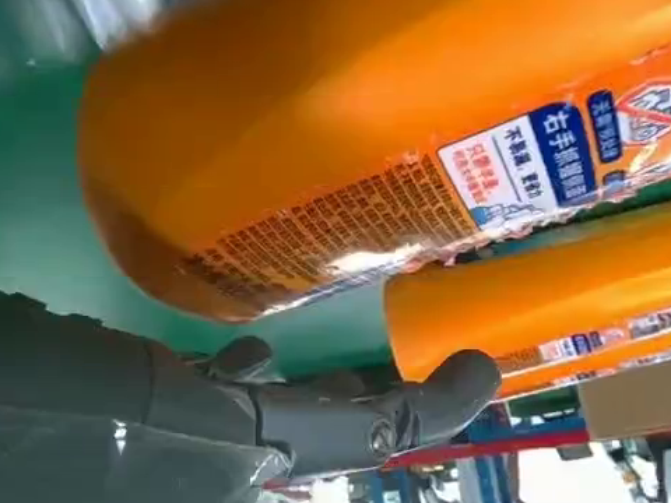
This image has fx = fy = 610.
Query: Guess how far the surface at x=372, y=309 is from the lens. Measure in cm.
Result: I'd estimate 48.4 cm.
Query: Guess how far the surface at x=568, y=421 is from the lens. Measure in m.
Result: Its depth is about 2.462 m.
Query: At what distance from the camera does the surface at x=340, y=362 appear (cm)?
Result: About 69.1 cm.
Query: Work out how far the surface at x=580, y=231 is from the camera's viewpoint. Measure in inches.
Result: Maybe 13.4 in.
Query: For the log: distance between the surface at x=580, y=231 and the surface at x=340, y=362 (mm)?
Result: roughly 399 mm
